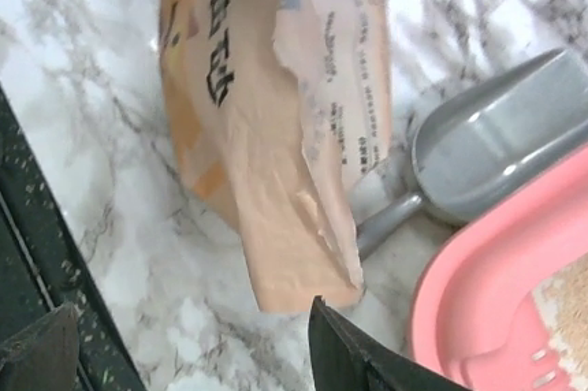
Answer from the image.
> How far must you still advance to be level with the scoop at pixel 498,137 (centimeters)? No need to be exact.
~21 centimeters
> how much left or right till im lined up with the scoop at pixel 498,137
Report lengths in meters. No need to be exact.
right by 0.20 meters
